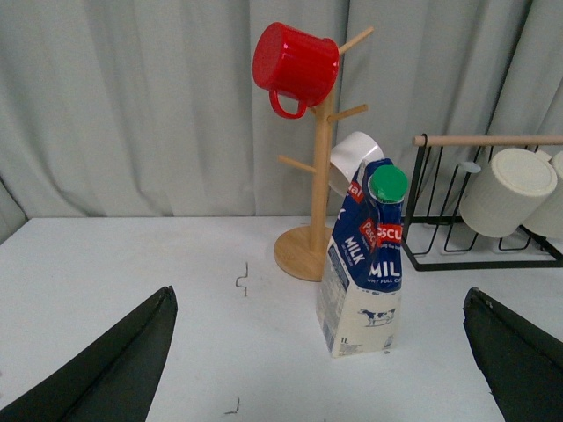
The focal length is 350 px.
What's the depth of the surface at [549, 76] in this frame?
[A] 22 centimetres
[B] 48 centimetres
[B] 48 centimetres
Distance of the surface at [484, 337] from the lens?
[A] 9 centimetres
[B] 19 centimetres
[A] 9 centimetres
I'm checking: the surface at [44, 314] further than 21 centimetres from the camera?
[A] Yes
[B] No
[A] Yes
Say the depth of the surface at [500, 307].
[A] 9 centimetres
[B] 4 centimetres
[C] 2 centimetres
[D] 18 centimetres
[A] 9 centimetres
Depth-wise, the surface at [178, 391] or the surface at [285, 160]: which comes first?
[A] the surface at [178, 391]
[B] the surface at [285, 160]
[A] the surface at [178, 391]
What is the depth value of the surface at [200, 160]?
[A] 33 centimetres
[B] 54 centimetres
[B] 54 centimetres
Any idea how far the surface at [285, 160] is from the surface at [44, 314]?
[A] 50 centimetres
[B] 24 centimetres
[C] 71 centimetres
[D] 35 centimetres
[D] 35 centimetres
